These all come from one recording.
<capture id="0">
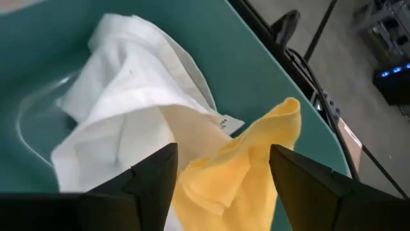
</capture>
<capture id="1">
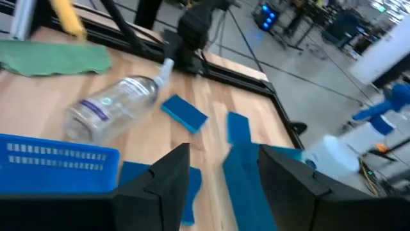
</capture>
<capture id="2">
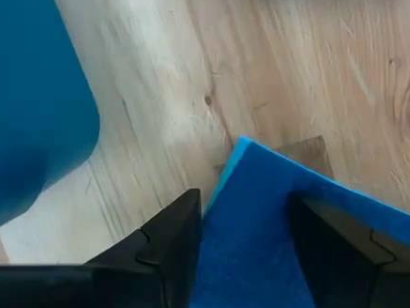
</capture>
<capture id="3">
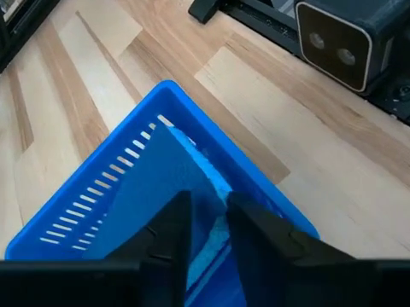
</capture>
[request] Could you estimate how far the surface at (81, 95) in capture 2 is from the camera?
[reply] 98 mm
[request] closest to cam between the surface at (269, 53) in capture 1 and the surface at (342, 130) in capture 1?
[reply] the surface at (342, 130) in capture 1
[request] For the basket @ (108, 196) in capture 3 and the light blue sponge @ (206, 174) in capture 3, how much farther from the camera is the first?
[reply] 64 mm
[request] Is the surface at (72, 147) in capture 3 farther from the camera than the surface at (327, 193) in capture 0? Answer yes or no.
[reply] yes
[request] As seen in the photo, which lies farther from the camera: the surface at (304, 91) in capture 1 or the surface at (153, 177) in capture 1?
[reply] the surface at (304, 91) in capture 1
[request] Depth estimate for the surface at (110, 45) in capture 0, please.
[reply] 149 mm
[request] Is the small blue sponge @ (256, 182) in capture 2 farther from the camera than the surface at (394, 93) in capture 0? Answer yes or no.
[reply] no
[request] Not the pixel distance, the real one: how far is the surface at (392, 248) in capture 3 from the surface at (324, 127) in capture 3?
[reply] 67 mm
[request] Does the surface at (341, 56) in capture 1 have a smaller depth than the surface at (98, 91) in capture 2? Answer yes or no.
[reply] no
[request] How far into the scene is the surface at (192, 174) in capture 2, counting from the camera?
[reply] 105 mm
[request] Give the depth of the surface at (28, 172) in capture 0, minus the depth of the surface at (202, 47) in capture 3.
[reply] -61 mm
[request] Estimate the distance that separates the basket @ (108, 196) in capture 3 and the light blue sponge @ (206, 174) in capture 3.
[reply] 92 mm
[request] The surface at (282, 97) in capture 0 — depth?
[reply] 187 mm
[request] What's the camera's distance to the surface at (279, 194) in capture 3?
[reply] 99 mm
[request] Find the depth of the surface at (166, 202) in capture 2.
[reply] 107 mm
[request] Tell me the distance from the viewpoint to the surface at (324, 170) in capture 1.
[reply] 416 mm
